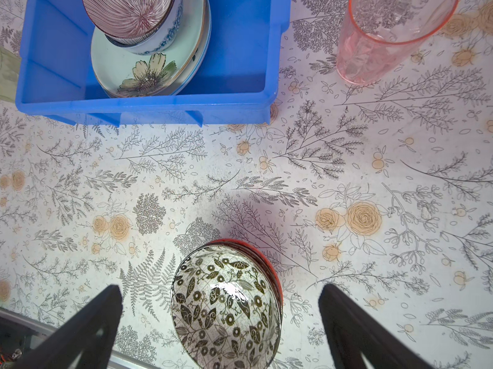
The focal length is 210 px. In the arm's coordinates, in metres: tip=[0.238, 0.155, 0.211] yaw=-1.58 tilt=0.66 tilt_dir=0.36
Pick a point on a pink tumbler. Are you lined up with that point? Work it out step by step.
Pink tumbler: at (377, 42)
Spot straight below the gripper: (252, 247)
Gap right in the picture ≈ 0.120 m
Gap up in the picture ≈ 0.178 m
Picture right, in the arm's axes = (cos(yaw), sin(yaw)) = (cos(-1.58), sin(-1.58)) = (-0.009, -1.000)
Picture up, in the arm's axes = (-sin(yaw), cos(yaw)) = (1.000, -0.009)
Move = gap right × picture right + gap up × picture up = 0.120 × (-0.009, -1.000) + 0.178 × (1.000, -0.009) = (0.177, -0.122) m
New position = tip + move = (0.238, 0.155) + (0.177, -0.122) = (0.415, 0.033) m
Distance to move = √(0.177² + (-0.122)²) = 0.215 m
Lined up (within 0.02 m)? 0.215 ≥ 0.02, so no
